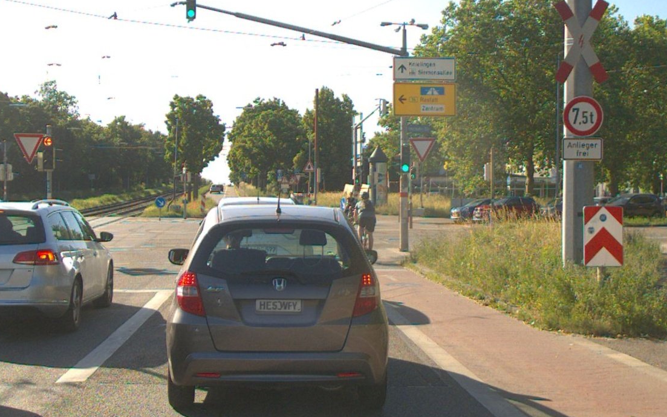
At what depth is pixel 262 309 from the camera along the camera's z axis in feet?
22.4

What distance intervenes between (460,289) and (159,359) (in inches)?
355

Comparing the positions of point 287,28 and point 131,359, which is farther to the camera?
point 287,28

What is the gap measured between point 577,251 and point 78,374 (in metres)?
7.05

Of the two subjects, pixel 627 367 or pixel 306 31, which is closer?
pixel 627 367

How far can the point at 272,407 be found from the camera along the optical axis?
692 centimetres

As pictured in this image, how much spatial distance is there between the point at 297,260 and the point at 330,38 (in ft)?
70.7

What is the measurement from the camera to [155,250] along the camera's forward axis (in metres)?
29.3

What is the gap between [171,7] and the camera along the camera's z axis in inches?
795

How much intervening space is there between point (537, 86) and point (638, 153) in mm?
12133

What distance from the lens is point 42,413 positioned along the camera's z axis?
7.08 metres

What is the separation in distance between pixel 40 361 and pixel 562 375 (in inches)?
194

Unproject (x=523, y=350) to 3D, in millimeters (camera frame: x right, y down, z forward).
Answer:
(2043, 1451, 10611)

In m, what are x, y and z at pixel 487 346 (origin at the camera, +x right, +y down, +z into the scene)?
(1.68, 1.45, 10.81)

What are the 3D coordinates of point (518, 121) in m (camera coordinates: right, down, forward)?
(13.96, -6.24, 74.43)

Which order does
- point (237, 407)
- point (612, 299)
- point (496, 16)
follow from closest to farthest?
1. point (237, 407)
2. point (612, 299)
3. point (496, 16)

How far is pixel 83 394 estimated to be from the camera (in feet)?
25.4

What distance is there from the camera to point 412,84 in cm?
3005

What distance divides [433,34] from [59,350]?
7160 cm

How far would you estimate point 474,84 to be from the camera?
75.4 m

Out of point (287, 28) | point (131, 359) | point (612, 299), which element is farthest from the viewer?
point (287, 28)

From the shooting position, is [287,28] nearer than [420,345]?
No

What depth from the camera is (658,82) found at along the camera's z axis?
80921 millimetres
